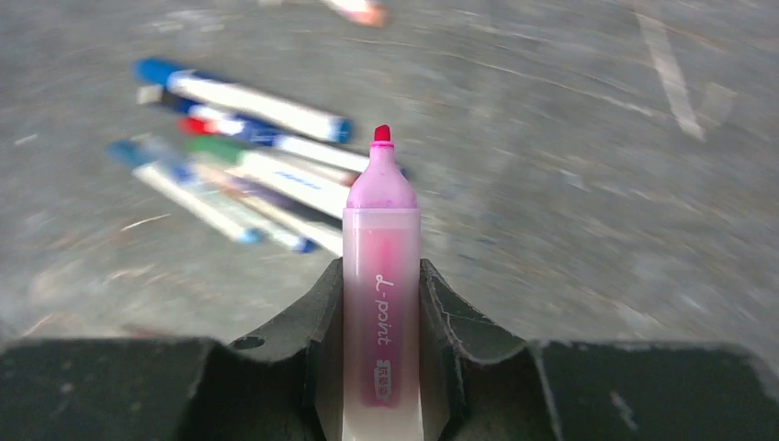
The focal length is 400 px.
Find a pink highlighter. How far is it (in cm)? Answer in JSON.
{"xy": [382, 224], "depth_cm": 11.7}
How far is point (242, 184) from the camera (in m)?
0.251
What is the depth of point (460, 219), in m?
0.223
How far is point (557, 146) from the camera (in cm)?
20.6
